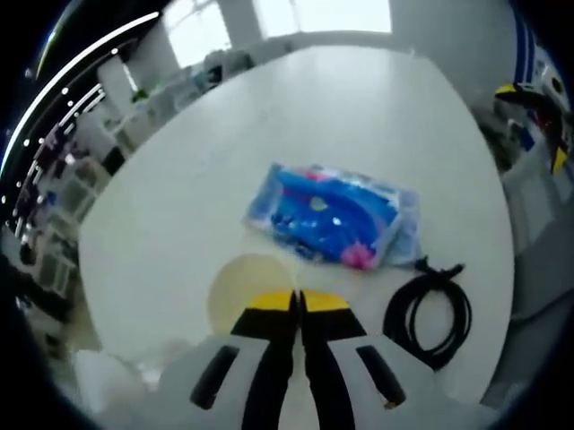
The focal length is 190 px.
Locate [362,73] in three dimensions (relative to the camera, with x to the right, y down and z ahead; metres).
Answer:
(0.276, -0.562, 0.591)

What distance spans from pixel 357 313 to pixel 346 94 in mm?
534

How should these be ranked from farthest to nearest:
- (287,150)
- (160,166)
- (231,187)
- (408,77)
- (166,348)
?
(408,77), (160,166), (287,150), (231,187), (166,348)

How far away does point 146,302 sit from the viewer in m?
0.201

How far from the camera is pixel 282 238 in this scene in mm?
220

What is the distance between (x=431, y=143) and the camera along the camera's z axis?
29.1 cm

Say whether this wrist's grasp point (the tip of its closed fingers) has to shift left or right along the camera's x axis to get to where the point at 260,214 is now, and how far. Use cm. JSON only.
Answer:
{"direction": "left", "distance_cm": 3.9}

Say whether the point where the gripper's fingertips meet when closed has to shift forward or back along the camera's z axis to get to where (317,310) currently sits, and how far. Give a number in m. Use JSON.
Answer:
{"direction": "back", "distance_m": 0.036}

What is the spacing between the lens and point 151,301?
0.202 m

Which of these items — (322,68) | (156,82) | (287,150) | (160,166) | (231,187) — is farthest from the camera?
(156,82)

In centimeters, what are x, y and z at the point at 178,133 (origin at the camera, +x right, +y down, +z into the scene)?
(-39.7, -26.6, 52.5)

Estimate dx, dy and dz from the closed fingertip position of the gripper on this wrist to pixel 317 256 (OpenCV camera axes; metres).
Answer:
(0.027, -0.001, 0.078)

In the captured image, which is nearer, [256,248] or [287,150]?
[256,248]

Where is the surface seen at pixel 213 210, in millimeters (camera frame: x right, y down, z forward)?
(-128, -1, 282)

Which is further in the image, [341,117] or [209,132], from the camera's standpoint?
[209,132]

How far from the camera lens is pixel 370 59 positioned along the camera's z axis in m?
0.769

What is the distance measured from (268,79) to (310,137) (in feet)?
1.866

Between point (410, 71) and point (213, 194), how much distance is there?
39.49 inches

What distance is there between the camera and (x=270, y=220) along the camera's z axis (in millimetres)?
222

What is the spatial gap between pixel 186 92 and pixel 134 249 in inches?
90.84

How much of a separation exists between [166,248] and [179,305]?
0.339 ft

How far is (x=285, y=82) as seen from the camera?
0.605 m

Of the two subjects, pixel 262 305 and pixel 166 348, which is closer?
pixel 262 305

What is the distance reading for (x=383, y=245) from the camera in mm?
175

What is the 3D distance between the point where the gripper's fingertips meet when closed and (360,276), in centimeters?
9.9

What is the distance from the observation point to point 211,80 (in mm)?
1875

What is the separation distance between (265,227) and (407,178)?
8.69 inches
